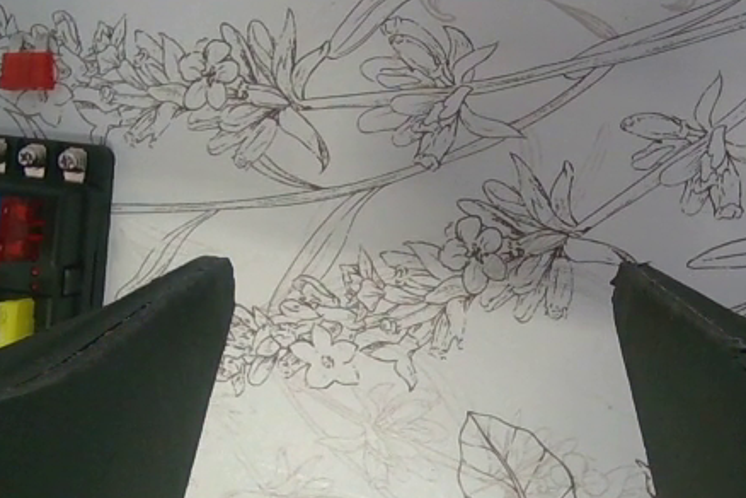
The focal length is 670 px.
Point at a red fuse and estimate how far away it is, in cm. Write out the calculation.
Pixel: (21, 234)
Edge pixels: (16, 261), (25, 200)
Apparent size = sqrt((25 - 16)^2 + (261 - 200)^2) = 62 px
Actual size ≈ 1.9 cm
Depth = focal length * actual size / apparent size = 670 * 1.9 / 62 = 20.5 cm
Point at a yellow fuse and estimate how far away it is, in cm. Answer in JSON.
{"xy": [12, 312], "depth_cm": 19.5}
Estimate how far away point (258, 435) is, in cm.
21.2
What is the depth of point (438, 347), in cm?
20.0
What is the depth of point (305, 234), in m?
0.208
